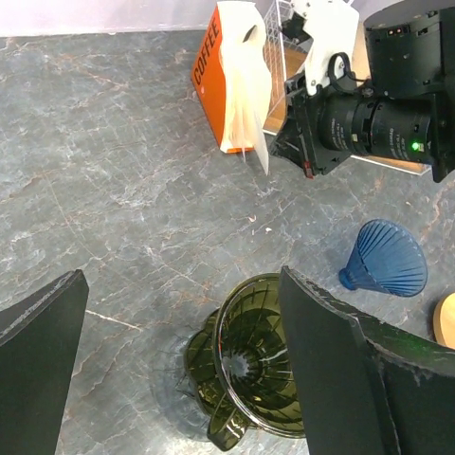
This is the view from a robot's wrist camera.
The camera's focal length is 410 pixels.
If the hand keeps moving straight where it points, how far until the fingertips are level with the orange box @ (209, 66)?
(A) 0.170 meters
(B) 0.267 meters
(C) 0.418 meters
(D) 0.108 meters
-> (C) 0.418 meters
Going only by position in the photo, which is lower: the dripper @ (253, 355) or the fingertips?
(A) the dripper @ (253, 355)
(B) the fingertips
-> (A) the dripper @ (253, 355)
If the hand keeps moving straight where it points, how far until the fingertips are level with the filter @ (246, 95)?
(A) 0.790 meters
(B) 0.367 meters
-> (B) 0.367 meters
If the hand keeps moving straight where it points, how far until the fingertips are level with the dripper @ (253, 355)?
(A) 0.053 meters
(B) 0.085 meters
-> (A) 0.053 meters
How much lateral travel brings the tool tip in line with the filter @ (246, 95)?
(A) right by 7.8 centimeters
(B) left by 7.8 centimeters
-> (A) right by 7.8 centimeters
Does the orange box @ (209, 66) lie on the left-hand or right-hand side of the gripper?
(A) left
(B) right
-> (B) right
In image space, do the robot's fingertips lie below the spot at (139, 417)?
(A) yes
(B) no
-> (B) no
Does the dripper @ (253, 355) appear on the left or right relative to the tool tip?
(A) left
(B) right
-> (B) right
